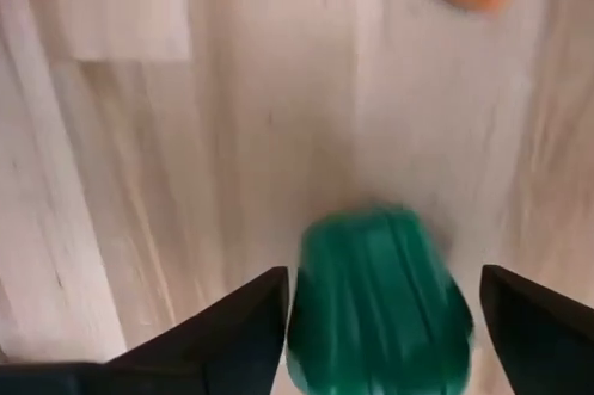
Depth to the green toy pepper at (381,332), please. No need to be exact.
87 millimeters
